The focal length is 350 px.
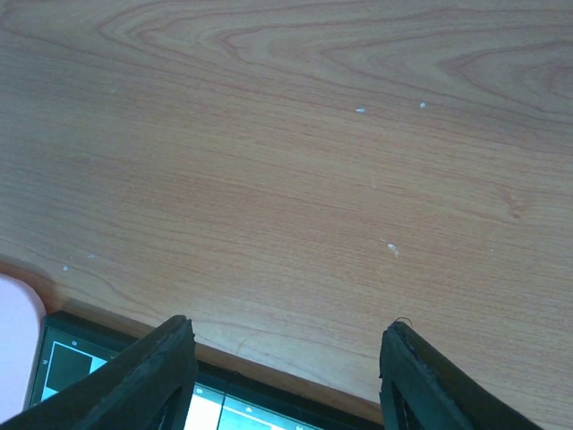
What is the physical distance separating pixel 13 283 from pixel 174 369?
0.235 m

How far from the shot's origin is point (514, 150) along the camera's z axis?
0.193 meters

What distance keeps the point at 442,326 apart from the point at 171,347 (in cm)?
16.8

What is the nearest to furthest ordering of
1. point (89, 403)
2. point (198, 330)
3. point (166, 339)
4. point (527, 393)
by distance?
point (89, 403), point (166, 339), point (527, 393), point (198, 330)

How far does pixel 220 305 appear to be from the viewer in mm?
231

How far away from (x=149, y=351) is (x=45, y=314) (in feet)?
0.759

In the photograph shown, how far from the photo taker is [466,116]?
0.199 m

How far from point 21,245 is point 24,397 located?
109mm

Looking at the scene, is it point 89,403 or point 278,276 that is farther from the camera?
point 278,276

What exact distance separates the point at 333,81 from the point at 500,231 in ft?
0.429

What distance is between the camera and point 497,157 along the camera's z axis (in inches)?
7.68

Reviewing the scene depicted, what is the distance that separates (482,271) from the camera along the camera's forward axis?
19.6 cm

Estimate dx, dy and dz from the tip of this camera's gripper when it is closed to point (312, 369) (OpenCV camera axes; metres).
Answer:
(0.014, 0.063, 0.122)

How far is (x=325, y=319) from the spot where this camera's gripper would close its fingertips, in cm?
12.6

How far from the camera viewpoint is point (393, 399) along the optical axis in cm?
8.3

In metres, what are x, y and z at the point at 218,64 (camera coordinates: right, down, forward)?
(-0.045, -0.100, 0.233)

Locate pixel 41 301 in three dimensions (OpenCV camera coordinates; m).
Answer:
(-0.185, 0.066, 0.262)

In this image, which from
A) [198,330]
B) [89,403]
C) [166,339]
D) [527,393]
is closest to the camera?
[89,403]

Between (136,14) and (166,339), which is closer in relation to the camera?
(166,339)

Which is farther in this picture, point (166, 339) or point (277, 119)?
point (277, 119)

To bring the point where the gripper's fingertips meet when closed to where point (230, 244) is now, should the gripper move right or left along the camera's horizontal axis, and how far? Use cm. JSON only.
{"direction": "left", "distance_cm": 3.8}

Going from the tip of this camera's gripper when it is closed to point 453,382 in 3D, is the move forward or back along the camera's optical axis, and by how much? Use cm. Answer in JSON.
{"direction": "back", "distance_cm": 3.5}

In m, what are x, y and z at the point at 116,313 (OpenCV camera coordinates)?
(-0.121, 0.070, 0.248)

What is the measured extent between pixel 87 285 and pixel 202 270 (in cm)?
9.3

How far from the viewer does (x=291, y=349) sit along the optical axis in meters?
0.220

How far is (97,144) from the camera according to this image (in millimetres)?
253

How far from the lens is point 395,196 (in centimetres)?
20.7
